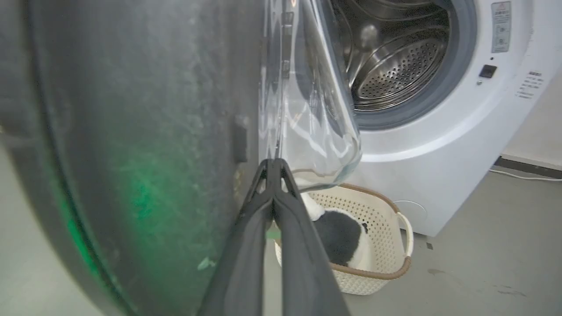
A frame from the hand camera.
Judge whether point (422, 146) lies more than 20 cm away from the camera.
Yes.

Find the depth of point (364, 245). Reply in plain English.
It's roughly 49.3 cm from the lens.

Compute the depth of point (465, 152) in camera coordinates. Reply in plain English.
44.6 cm from the camera.

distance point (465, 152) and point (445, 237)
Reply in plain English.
I'd say 34.4 cm.

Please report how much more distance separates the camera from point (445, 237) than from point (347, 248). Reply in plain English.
By about 16.1 cm.

